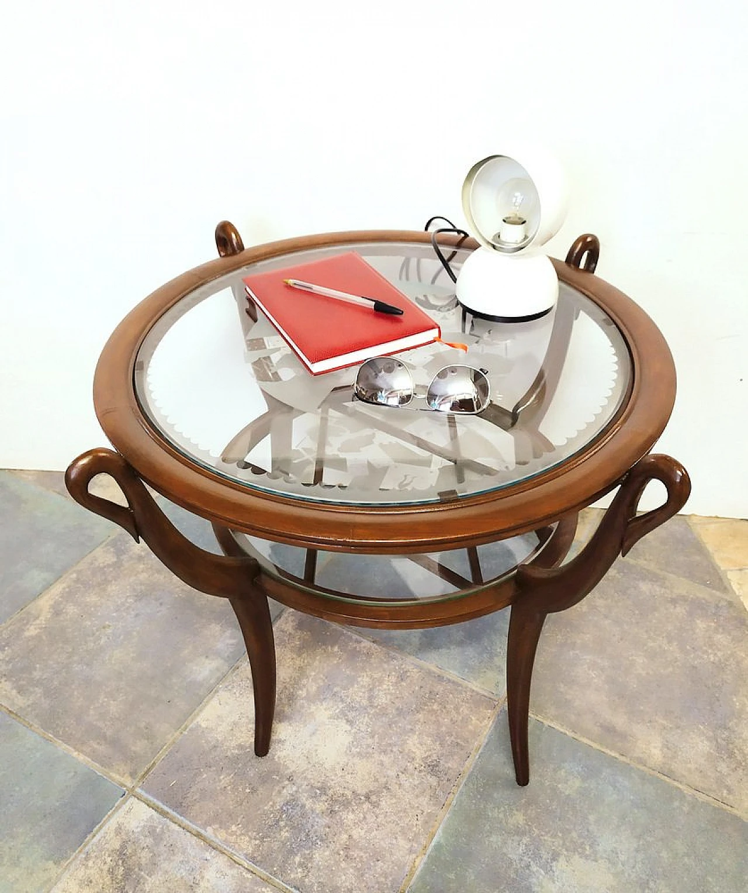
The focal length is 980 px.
### how far away is the white table lamp from the camera in this shot
Answer in centimeters. Answer in a sentence.
The camera is 103.9cm from the white table lamp.

### Identify the one closer to the camera: the point at (738, 612) or the mirrored sunglass lens at pixel (459, 390). Tell me briefly.
The mirrored sunglass lens at pixel (459, 390), I think.

### Distance from camera: which is greater, the point at (448, 104) or the red notebook? Answer in a sentence.
I think the point at (448, 104).

### I want to know how far the point at (629, 680) is from the camera. Answer in centimeters. Tell me briefly.
Around 127.3cm.

### Is the ballpoint pen nearer than 260cm to the camera or not?
yes

### How far is the sunglasses from me, looking through this camera, in centimeters? Tell me briefly.
94.8cm from the camera.

### Looking at this photo, what's the depth of the point at (398, 521), in centimeters? Tell me briefly.
84.7cm, roughly.

### What is the distance between the mirrored sunglass lens at pixel (459, 390) and the ballpoint pen at pixel (345, 296), measured point to point, in centimeters? Answer in a sentence.
The distance is about 20.0cm.

